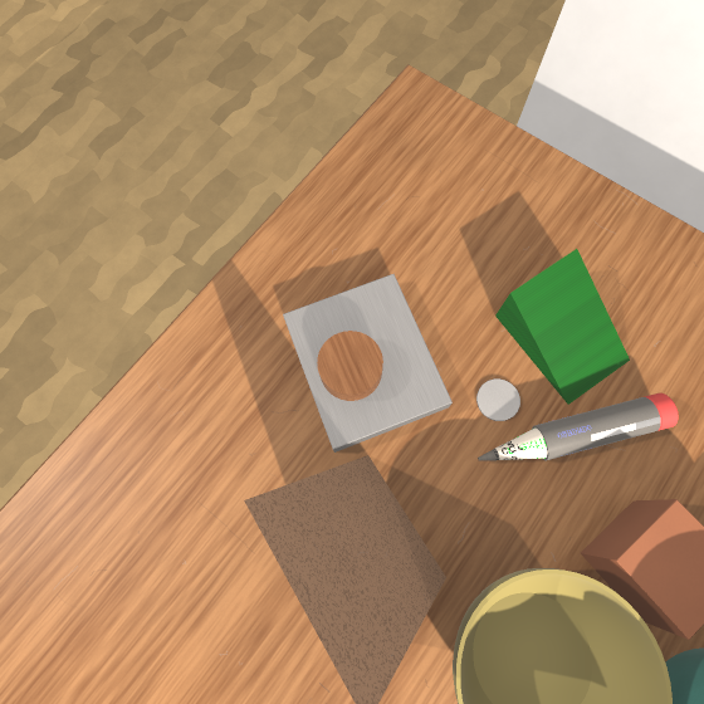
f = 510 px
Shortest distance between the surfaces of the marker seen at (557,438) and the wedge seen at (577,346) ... 1 cm
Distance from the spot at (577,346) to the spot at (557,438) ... 5 cm
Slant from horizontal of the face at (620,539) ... 90 deg
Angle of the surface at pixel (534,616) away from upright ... 90 deg
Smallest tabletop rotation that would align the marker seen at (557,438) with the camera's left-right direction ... 14 deg
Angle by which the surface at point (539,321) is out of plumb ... 63 deg
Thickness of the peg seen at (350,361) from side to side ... 3 cm
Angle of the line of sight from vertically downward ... 17 deg
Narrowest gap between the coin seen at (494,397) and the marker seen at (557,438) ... 1 cm
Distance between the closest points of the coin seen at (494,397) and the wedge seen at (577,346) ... 2 cm
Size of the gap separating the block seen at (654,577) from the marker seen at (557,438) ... 3 cm
